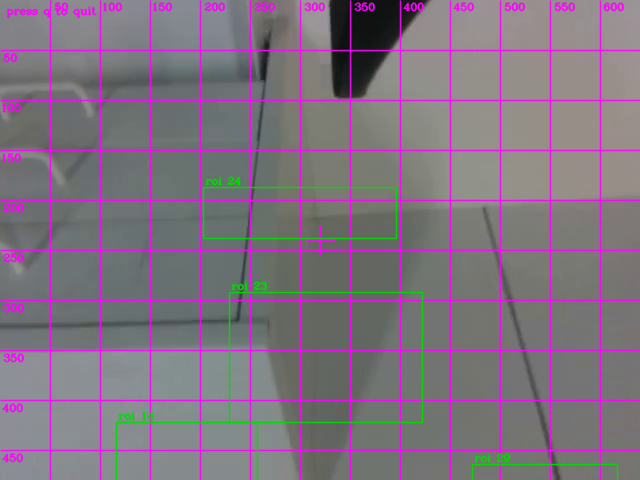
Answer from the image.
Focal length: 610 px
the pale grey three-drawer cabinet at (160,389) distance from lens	32.5 cm
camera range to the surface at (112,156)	41.2 cm
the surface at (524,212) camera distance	68.6 cm
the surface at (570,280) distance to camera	61.2 cm
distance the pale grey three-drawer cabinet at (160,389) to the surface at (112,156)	16.7 cm
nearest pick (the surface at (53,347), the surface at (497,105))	The surface at (53,347)
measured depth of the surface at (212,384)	32.0 cm
